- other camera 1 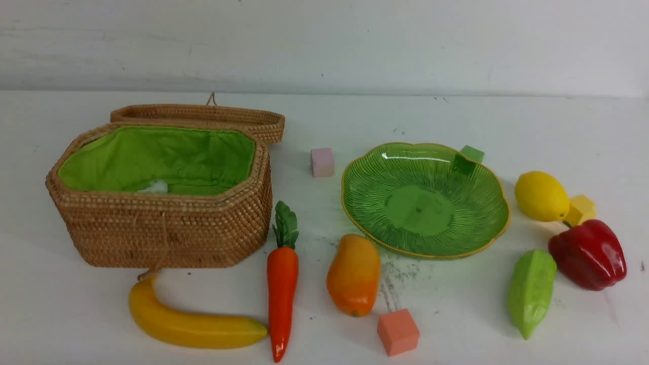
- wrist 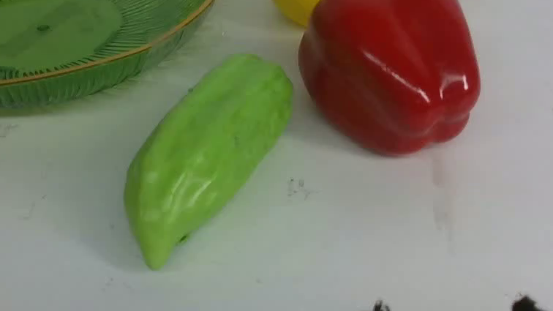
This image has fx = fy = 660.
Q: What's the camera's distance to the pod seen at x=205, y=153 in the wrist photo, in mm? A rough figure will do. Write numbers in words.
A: Two hundred seventy-six millimetres
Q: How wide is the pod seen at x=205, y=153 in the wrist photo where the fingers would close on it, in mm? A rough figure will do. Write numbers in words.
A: Forty-five millimetres
